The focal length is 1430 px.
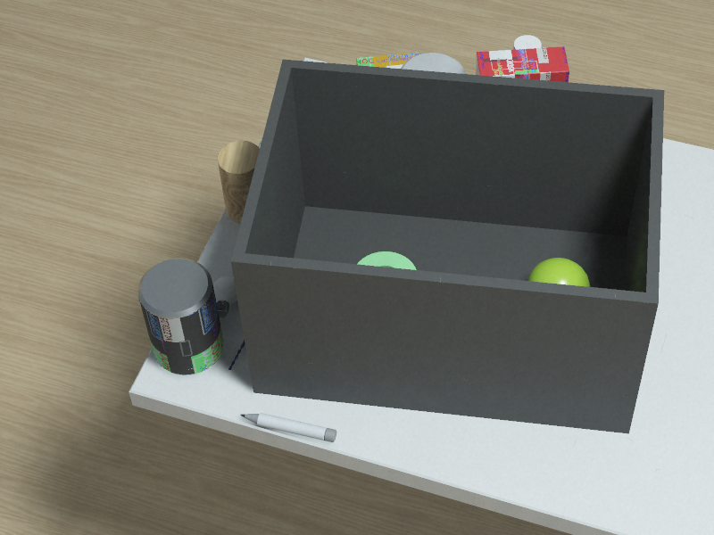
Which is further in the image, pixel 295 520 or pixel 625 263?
pixel 295 520

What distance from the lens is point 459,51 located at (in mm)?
2705

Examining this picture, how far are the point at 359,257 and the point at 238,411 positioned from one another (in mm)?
228

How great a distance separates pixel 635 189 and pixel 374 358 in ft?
1.138

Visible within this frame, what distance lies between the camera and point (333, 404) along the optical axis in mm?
1448

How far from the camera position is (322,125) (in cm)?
149.4

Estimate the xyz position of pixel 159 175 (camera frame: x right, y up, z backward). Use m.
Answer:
(-0.352, 0.164, -2.541)

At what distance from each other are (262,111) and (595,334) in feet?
4.703

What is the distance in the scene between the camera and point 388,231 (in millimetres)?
1579

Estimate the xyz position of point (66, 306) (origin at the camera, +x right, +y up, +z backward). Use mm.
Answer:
(-483, -64, -2371)

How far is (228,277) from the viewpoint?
1516 millimetres

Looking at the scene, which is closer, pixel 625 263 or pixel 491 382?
pixel 491 382

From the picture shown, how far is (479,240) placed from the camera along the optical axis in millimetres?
1567

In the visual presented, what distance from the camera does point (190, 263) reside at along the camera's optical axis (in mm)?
1425

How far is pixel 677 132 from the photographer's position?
100.77 inches

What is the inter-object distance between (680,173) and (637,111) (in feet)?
0.767
